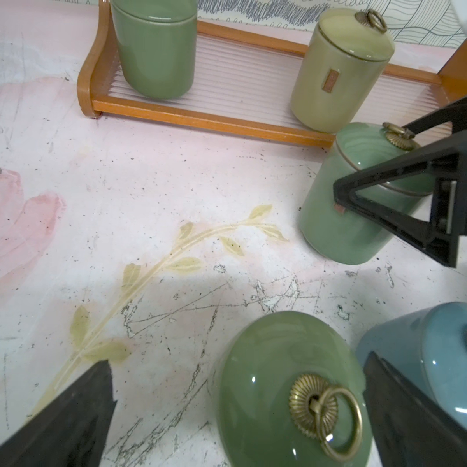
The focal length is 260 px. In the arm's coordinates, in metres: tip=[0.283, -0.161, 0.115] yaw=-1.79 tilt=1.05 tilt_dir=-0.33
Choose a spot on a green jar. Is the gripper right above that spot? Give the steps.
Green jar: at (156, 25)
Spot straight below the gripper: (230, 381)
Error right in the image: about -0.070 m
Error up in the image: about 0.240 m
Image right, in the arm's axes = (cos(yaw), sin(yaw)) = (cos(-1.79), sin(-1.79)) = (-0.217, -0.976)
Image up, in the arm's axes = (-sin(yaw), cos(yaw)) = (0.976, -0.217)
Move = error right * image right + error up * image up = -0.070 * (-0.217, -0.976) + 0.240 * (0.976, -0.217) = (0.249, 0.016) m
New position = tip + move = (0.283, -0.161) + (0.249, 0.016) = (0.532, -0.145) m
Distance to move = sqrt(0.249^2 + 0.016^2) = 0.250 m
Lined up (within 0.02 m)? 0.250 >= 0.02, so no
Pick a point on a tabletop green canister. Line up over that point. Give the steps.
Tabletop green canister: at (288, 378)
Spot straight below the gripper: (230, 381)
Error right in the image: about 0.025 m
Error up in the image: about 0.000 m
Image right, in the arm's axes = (cos(yaw), sin(yaw)) = (cos(-1.79), sin(-1.79)) = (-0.217, -0.976)
Image up, in the arm's axes = (-sin(yaw), cos(yaw)) = (0.976, -0.217)
Move = error right * image right + error up * image up = 0.025 * (-0.217, -0.976) + 0.000 * (0.976, -0.217) = (-0.005, -0.024) m
New position = tip + move = (0.283, -0.161) + (-0.005, -0.024) = (0.278, -0.185) m
Distance to move = sqrt((-0.005)^2 + (-0.024)^2) = 0.025 m
Lined up to begin with (within 0.02 m)? 0.025 >= 0.02, so no
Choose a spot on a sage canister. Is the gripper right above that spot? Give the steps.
Sage canister: at (350, 47)
Spot straight below the gripper: (230, 381)
Error right in the image: about 0.099 m
Error up in the image: about 0.242 m
Image right, in the arm's axes = (cos(yaw), sin(yaw)) = (cos(-1.79), sin(-1.79)) = (-0.217, -0.976)
Image up, in the arm's axes = (-sin(yaw), cos(yaw)) = (0.976, -0.217)
Move = error right * image right + error up * image up = 0.099 * (-0.217, -0.976) + 0.242 * (0.976, -0.217) = (0.215, -0.149) m
New position = tip + move = (0.283, -0.161) + (0.215, -0.149) = (0.498, -0.310) m
Distance to move = sqrt(0.215^2 + (-0.149)^2) = 0.262 m
Lined up (within 0.02 m)? 0.262 >= 0.02, so no
